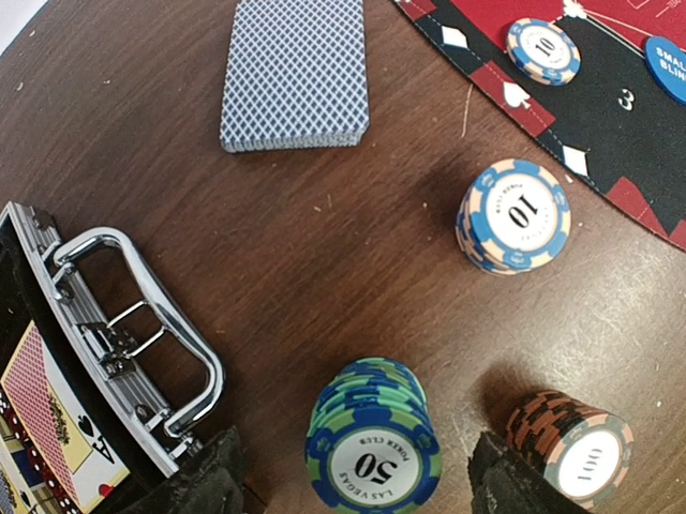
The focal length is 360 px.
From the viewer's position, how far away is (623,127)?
0.460 feet

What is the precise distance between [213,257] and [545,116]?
0.546 feet

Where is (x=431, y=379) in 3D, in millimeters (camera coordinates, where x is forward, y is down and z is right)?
(142, 46, 32)

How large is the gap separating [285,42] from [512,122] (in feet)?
0.364

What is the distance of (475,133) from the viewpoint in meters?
0.148

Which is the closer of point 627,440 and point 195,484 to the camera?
point 195,484

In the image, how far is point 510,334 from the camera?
0.141 meters

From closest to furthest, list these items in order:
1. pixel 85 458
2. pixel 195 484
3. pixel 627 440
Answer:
1. pixel 195 484
2. pixel 627 440
3. pixel 85 458

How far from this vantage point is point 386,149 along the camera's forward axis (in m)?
0.150

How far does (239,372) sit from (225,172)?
9.0cm

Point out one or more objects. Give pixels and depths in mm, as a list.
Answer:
- case handle [172, 305]: 143 mm

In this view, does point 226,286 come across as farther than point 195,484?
Yes

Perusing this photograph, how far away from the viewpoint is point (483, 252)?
0.122 metres

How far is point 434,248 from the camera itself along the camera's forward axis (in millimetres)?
145

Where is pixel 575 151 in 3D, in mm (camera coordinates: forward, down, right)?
(142, -55, 104)

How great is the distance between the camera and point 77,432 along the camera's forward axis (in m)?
0.124

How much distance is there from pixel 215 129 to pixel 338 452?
5.85 inches

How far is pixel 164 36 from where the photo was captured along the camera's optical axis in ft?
0.542
